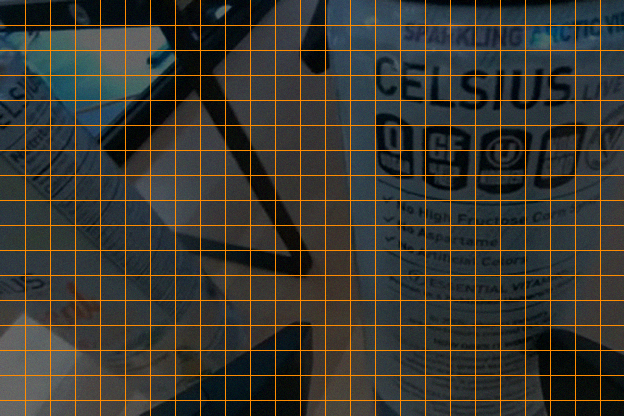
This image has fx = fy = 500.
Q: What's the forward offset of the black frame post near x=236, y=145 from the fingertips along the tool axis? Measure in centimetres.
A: Around 10.1 centimeters
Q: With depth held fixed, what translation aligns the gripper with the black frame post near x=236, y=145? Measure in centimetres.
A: 6.5 centimeters left, then 3.0 centimeters up
